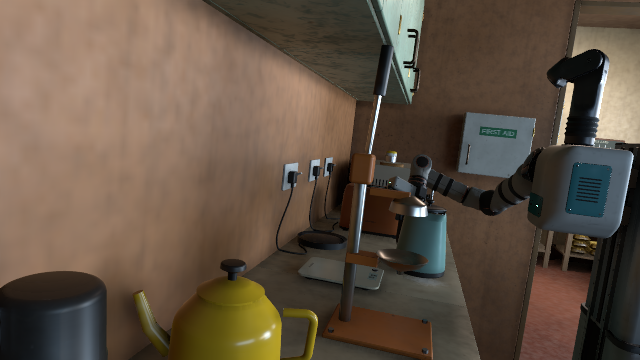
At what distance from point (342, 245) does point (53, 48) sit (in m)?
1.104

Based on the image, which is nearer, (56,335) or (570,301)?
(56,335)

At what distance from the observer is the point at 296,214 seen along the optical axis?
1520mm

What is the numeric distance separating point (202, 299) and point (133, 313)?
0.161 meters

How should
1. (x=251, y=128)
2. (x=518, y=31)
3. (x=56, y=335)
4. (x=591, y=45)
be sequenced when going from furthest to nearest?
(x=591, y=45) → (x=518, y=31) → (x=251, y=128) → (x=56, y=335)

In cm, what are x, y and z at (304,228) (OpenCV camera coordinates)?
(-6.2, 19.4, 166.1)

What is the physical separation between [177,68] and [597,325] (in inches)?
43.29

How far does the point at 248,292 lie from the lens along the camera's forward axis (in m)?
0.606

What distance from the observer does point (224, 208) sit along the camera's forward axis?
0.937 m

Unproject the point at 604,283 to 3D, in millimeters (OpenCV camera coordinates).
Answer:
(684, 249, 999)

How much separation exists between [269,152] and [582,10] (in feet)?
6.598

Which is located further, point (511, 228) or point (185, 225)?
point (511, 228)

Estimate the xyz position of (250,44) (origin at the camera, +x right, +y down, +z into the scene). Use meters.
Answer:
(-0.160, -0.312, 0.955)

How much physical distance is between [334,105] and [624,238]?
123.5 cm

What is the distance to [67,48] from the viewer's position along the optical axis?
48.2cm

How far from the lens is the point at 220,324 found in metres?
0.567

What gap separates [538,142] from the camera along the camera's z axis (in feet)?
7.318

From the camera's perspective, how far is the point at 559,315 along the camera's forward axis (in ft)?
10.977

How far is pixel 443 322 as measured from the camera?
934 millimetres

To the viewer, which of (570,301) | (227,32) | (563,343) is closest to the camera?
(227,32)

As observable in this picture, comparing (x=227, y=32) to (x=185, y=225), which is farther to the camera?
(x=227, y=32)

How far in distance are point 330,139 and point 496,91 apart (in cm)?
102.1

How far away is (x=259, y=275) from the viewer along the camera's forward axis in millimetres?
1101
